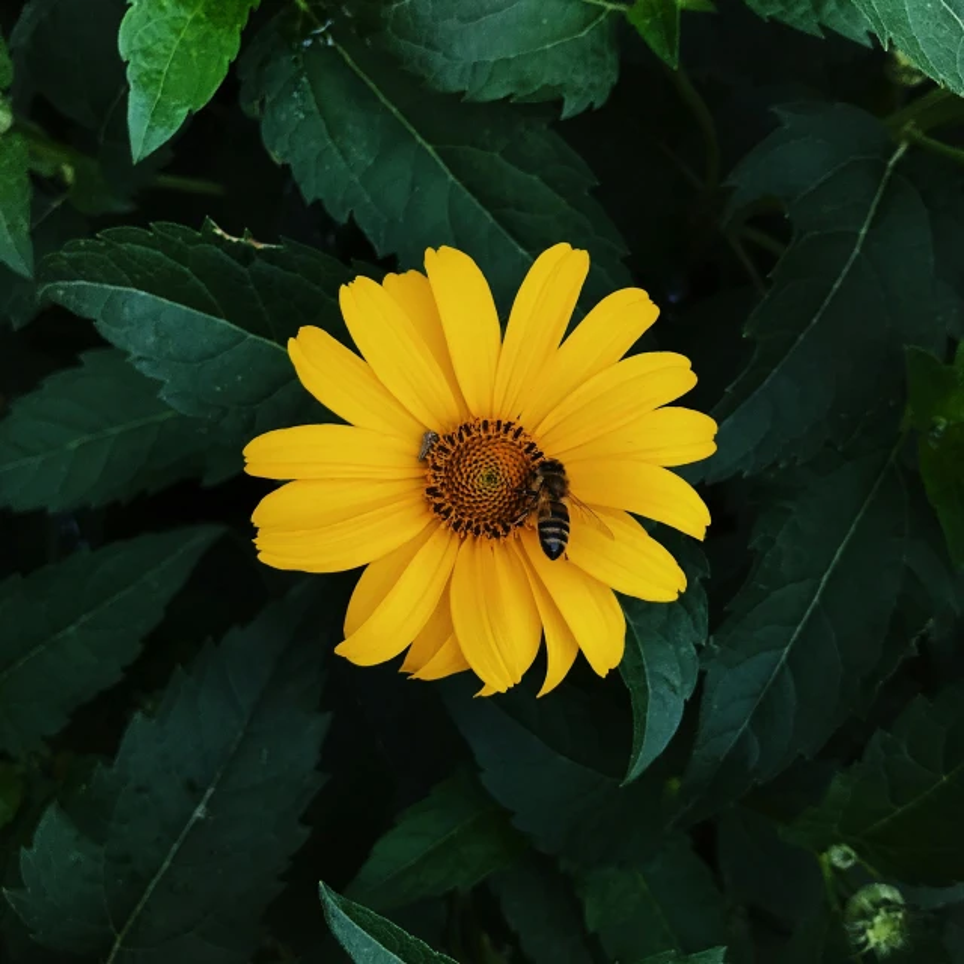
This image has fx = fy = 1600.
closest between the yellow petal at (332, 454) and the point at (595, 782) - The yellow petal at (332, 454)
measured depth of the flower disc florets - 23 cm
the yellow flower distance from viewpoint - 23 cm
